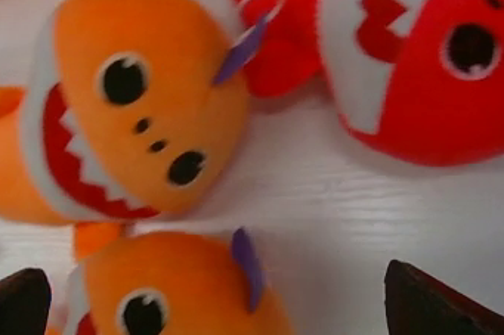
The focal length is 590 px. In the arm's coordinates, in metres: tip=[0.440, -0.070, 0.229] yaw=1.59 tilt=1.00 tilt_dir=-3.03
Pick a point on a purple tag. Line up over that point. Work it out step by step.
Purple tag: at (243, 250)
Where the gripper would land: (261, 276)
Offset right in the picture ≈ -0.009 m
Offset up in the picture ≈ 0.012 m
Picture right, in the arm's axes = (cos(yaw), sin(yaw)) = (cos(1.59), sin(1.59)) = (-0.019, 1.000)
Picture up, in the arm's axes = (-sin(yaw), cos(yaw)) = (-1.000, -0.019)
Move = offset right * picture right + offset up * picture up = -0.009 * (-0.019, 1.000) + 0.012 * (-1.000, -0.019) = (-0.012, -0.009) m
New position = tip + move = (0.440, -0.070) + (-0.012, -0.009) = (0.428, -0.079) m
Length of the move = sqrt((-0.012)^2 + (-0.009)^2) = 0.015 m
Lined up to begin with (within 0.02 m)? 0.015 < 0.02, so yes
